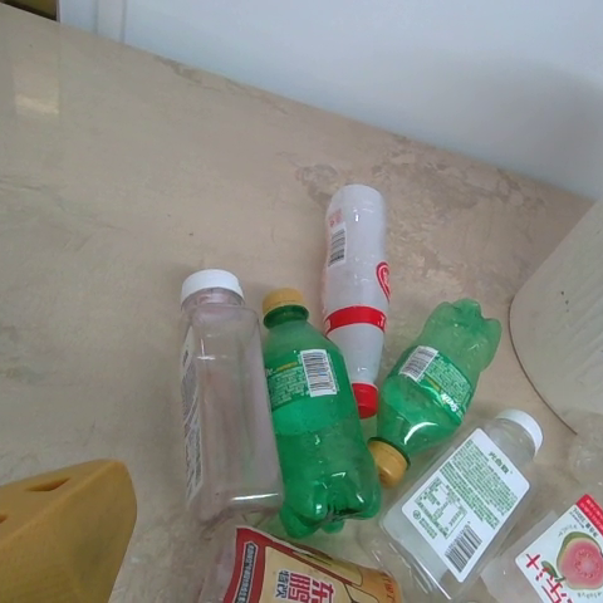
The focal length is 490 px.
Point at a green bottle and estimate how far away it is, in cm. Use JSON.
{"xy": [308, 421], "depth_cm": 28.1}
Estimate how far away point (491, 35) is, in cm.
58.4
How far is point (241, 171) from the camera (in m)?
0.475
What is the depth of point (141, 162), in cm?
42.5
